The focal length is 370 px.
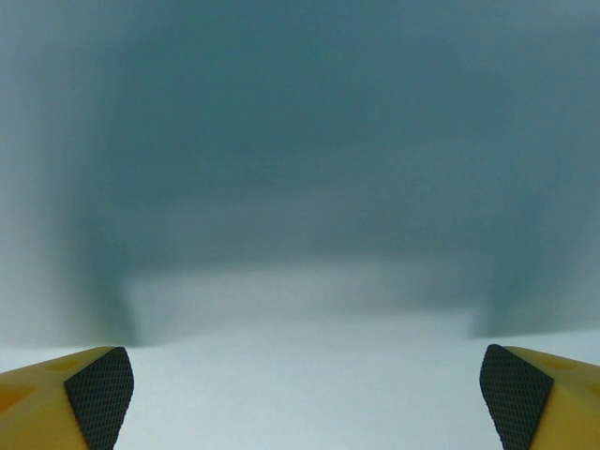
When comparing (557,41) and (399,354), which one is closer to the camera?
(557,41)

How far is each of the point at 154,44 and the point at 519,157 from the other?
0.085 m

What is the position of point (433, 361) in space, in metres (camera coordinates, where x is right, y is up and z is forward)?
(0.039, -0.039, 0.107)

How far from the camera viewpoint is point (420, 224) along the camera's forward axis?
9.1cm

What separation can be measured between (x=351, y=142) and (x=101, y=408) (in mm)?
82

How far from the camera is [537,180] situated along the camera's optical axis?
8.8cm

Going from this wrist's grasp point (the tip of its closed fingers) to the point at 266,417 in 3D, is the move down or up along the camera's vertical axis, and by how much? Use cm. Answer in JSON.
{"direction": "down", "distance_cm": 2.4}

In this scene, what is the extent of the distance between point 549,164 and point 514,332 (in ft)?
0.158

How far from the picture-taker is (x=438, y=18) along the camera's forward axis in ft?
0.246

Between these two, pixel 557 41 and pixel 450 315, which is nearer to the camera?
pixel 557 41

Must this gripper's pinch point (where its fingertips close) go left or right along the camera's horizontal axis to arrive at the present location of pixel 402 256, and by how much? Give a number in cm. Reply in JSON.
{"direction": "right", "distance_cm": 2.5}

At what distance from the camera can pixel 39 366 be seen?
7.8 centimetres

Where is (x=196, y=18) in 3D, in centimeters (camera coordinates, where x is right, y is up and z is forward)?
(-2.1, 4.3, 7.4)

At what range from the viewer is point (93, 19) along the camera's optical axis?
7.4 cm

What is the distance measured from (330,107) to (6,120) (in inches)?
2.85

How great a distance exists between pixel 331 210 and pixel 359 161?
13mm

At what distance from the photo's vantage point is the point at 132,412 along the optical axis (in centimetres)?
11.2

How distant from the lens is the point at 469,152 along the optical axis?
0.085m

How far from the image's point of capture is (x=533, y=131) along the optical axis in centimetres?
8.3

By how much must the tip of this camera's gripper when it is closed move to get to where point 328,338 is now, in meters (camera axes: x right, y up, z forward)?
(0.006, 0.004, 0.010)

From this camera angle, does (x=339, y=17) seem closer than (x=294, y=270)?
Yes

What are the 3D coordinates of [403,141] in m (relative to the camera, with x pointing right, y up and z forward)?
(0.023, 0.020, 0.084)

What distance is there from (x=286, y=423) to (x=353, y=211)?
0.237ft

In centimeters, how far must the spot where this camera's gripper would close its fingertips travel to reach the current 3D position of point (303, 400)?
2.6

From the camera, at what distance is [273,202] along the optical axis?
8.9 centimetres
